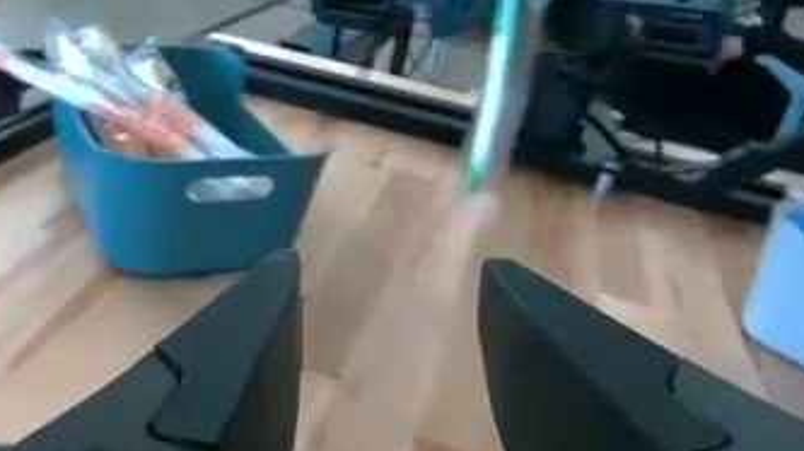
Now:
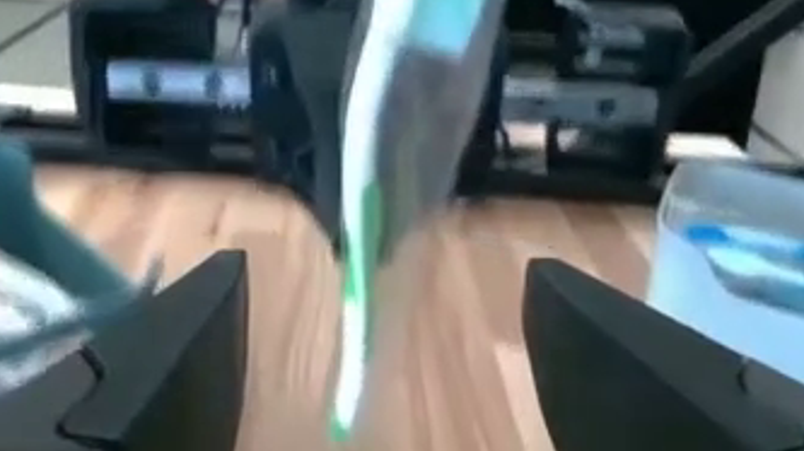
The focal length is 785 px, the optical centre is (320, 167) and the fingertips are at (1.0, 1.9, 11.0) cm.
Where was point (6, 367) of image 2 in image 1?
[213, 179]
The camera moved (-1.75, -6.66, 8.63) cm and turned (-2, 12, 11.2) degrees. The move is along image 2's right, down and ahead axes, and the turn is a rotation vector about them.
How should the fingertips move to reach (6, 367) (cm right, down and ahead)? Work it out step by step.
Same point in image 1: (213, 179)
Lens distortion: small
Without the rotation = (213, 179) rotated by (2, -12, -11.2) degrees = (41, 190)
Shift in y = 190 − 367 = -177 px
Pixels from centre = 190 − 167 = 23 px
Depth = (focal length × move down − pixels from centre × move ahead) / shift = (785 × (-6.66) − 23 × 8.63) / (-177) = (-5228.1 − 198.49) / (-177) = -5426.59 / (-177) = 30.7 cm
Right of the camera = (x − centre x) × depth / focal length = (6 − 320) × 30.7 / 785 = -12.3 cm
Down from the camera = (y − centre y) × depth / focal length = (367 − 167) × 30.7 / 785 = 7.8 cm
From the fingertips = (right, down, depth) − fingertips = (-12.3, 7.8, 30.7) − (1.0, 1.9, 11.0) = (-13.3, 5.9, 19.7) cm
Would closing now pinch that exact spot? no
